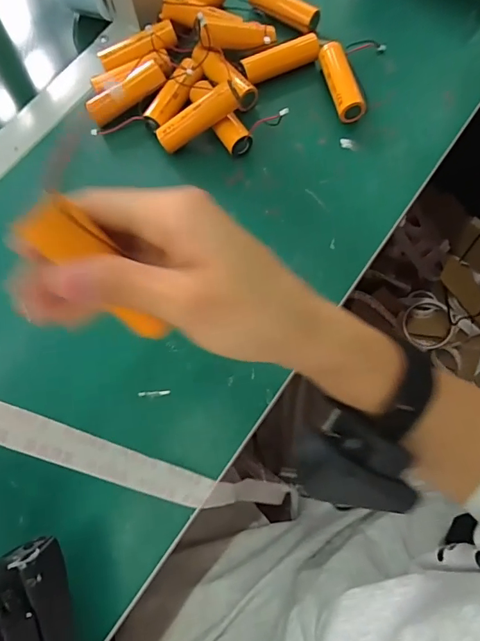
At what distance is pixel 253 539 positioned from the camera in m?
0.436

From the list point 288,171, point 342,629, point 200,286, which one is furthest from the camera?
point 288,171

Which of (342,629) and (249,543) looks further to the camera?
(249,543)

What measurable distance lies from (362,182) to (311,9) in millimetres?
174

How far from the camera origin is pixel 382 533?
39.0cm

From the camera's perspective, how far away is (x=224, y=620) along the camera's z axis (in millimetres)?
379

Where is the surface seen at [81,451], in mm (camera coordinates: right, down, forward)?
(-83, 69, 227)

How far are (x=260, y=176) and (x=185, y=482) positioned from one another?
24.2cm

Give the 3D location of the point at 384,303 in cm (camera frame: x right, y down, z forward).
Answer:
(26.6, -3.1, 79.4)

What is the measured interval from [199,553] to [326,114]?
0.428 m

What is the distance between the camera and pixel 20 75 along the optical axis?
2.153 ft

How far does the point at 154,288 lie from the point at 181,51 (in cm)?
32.6

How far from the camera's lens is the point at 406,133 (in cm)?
36.4

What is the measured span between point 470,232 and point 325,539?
0.628 m

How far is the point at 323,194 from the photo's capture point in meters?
0.350

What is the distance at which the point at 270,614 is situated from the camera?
0.372 metres

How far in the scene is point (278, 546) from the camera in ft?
1.390

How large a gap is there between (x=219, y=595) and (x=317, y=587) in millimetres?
91

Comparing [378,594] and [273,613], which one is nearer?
[378,594]

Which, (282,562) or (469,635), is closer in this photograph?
(469,635)

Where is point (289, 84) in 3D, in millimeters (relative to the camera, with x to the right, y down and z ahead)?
(45, -216, 395)

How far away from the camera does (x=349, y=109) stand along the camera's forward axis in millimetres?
360

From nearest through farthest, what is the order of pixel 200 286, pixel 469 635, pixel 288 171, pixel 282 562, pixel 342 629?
pixel 200 286, pixel 469 635, pixel 342 629, pixel 288 171, pixel 282 562
